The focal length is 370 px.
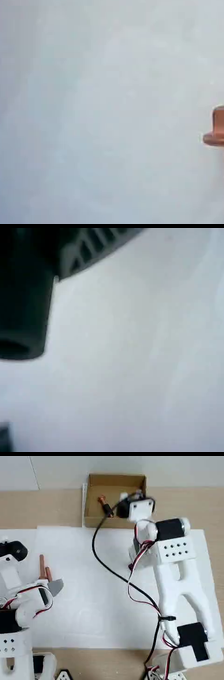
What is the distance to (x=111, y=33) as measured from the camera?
0.472 feet

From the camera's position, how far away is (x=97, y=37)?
0.146m

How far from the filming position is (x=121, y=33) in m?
0.142

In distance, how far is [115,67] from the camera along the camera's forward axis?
0.469 feet

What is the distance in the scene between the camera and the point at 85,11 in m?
0.148

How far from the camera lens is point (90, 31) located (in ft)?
0.483
